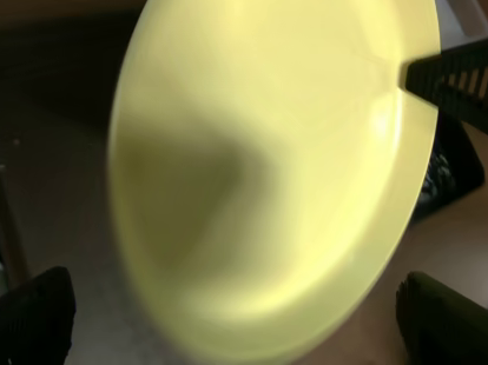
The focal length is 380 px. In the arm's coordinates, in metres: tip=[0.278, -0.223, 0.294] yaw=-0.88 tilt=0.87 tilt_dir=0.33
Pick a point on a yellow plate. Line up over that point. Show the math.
Yellow plate: at (272, 131)
Where the gripper would land: (182, 288)
Gap right in the picture ≈ 0.030 m
Gap up in the picture ≈ 0.060 m
Picture right, in the arm's axes = (cos(yaw), sin(yaw)) = (cos(-0.88), sin(-0.88)) = (0.637, -0.771)
Picture up, in the arm's axes = (-sin(yaw), cos(yaw)) = (0.771, 0.637)
Move = gap right × picture right + gap up × picture up = 0.030 × (0.637, -0.771) + 0.060 × (0.771, 0.637) = (0.065, 0.015) m
Target = tip + move = (0.278, -0.223) + (0.065, 0.015) = (0.343, -0.208) m
Distance to move = √(0.065² + 0.015²) = 0.067 m
Lined up before the move (within 0.02 m)? 0.067 ≥ 0.02, so no
